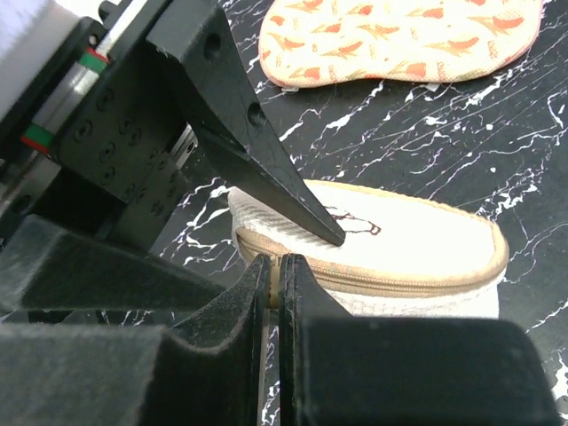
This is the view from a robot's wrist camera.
what is distance between the spot at (145, 74) and the spot at (460, 248)
Give it in centimetres. Format: JSON
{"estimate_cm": 15}
between the spot at (460, 248) and the spot at (116, 67) which is further from camera
Format: JSON
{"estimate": "spot at (460, 248)"}
In terms of depth, which comes first from the camera: the spot at (243, 406) or the spot at (211, 58)? Format: JSON
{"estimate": "spot at (243, 406)"}
Which of the spot at (519, 182) and the spot at (145, 74) is at the greater distance from the camera? Format: JSON
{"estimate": "spot at (519, 182)"}
Estimate the distance from the camera to the spot at (119, 60). Give it in centimetres. Format: JSON
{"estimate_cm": 11}
how far is the spot at (519, 182) from the spot at (116, 67) in real life
Give it in centimetres. Format: JSON
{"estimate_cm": 35}
How far apart, point to point, are the spot at (211, 58) and the spot at (243, 406) in centimetres? Format: JSON
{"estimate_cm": 9}
